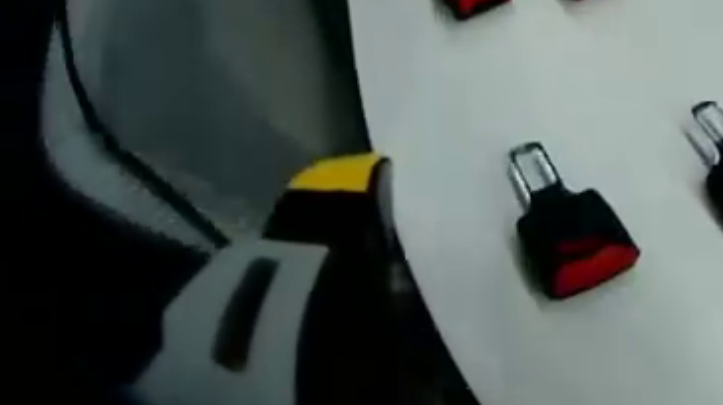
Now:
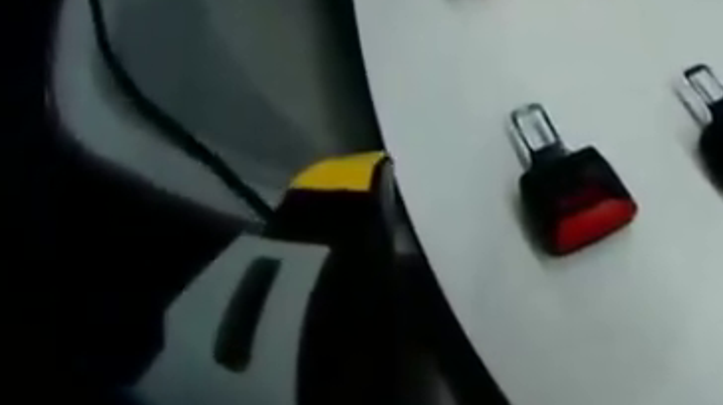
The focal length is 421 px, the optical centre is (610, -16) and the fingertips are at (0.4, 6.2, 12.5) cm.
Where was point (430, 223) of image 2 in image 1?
[428, 263]
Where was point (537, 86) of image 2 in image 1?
[538, 121]
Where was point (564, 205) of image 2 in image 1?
[564, 250]
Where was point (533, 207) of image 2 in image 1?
[531, 251]
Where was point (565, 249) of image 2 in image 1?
[564, 293]
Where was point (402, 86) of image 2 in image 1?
[400, 120]
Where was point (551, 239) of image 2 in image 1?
[549, 283]
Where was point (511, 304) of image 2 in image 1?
[510, 345]
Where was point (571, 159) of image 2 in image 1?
[571, 202]
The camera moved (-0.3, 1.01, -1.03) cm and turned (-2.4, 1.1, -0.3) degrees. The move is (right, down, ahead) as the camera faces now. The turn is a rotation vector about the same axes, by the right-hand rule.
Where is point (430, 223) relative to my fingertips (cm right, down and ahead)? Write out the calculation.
Match in image 1: (428, 263)
Lens distortion: too large to triangulate
Depth by eye ~ 18.3 cm
Right of the camera ~ -9.6 cm
Down from the camera ~ 12.8 cm
Offset = (right, down, depth) - fingertips = (-9.6, 12.8, 18.3) - (0.4, 6.2, 12.5) = (-10.0, 6.6, 5.8) cm
Would the fingertips close on that exact spot? no
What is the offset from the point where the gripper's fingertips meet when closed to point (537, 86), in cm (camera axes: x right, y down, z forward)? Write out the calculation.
Match in image 1: (538, 121)
Lens distortion: too large to triangulate
Depth by eye ~ 25.8 cm
Right of the camera ~ -4.6 cm
Down from the camera ~ 6.5 cm
Offset = (right, down, depth) - fingertips = (-4.6, 6.5, 25.8) - (0.4, 6.2, 12.5) = (-5.0, 0.3, 13.3) cm
Would the fingertips close on that exact spot? no
